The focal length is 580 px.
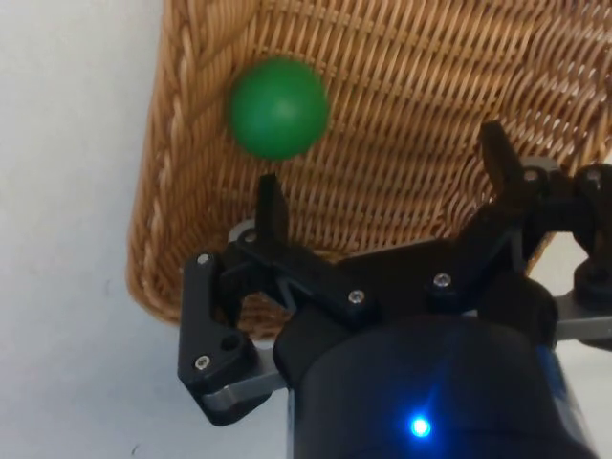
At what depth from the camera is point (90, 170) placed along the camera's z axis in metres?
0.308

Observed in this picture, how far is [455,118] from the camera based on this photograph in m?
0.302

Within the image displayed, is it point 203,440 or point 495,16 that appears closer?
point 495,16

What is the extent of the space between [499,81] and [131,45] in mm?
179

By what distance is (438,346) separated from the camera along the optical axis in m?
0.114

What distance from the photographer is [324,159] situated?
0.999 feet

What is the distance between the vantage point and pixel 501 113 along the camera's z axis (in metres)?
0.301

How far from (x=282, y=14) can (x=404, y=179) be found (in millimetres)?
109

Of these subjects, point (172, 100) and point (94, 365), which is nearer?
point (172, 100)

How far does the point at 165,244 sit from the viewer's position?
0.905 feet

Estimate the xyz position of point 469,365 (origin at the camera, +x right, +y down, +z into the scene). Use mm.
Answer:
(30, 24, 109)

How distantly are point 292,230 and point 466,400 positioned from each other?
0.230 metres

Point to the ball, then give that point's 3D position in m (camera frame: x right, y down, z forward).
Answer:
[278,106], at (-0.012, -0.057, 0.249)

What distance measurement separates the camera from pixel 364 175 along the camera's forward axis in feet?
1.027

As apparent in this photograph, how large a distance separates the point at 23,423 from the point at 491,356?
42.1 cm

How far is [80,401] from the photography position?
42.4 centimetres

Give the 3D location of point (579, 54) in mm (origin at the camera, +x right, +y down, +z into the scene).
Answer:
(122, -83, 263)

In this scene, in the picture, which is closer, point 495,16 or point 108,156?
point 495,16
